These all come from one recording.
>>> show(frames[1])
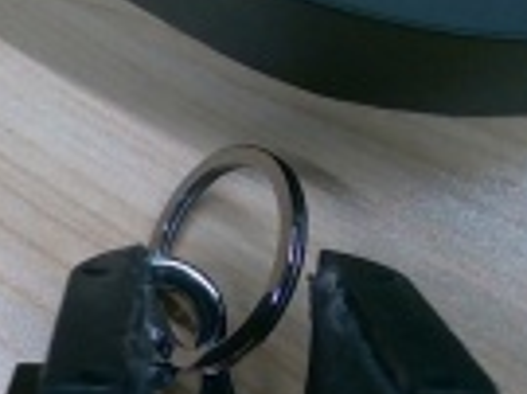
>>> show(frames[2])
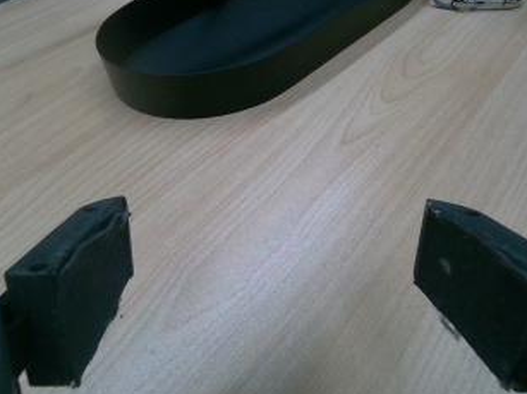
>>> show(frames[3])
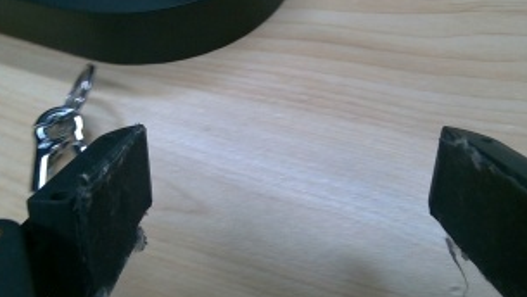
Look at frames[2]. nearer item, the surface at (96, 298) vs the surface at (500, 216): surface at (96, 298)
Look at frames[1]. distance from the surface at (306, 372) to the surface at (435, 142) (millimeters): 39
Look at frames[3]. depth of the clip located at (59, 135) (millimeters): 140
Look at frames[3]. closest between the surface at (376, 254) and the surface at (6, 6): surface at (376, 254)
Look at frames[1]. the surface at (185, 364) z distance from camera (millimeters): 106
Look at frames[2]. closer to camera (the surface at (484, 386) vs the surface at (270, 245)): surface at (484, 386)
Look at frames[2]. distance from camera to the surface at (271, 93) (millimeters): 234
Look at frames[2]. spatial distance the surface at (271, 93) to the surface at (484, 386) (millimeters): 180
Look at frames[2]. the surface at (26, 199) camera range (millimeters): 193
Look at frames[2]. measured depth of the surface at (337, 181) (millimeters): 186
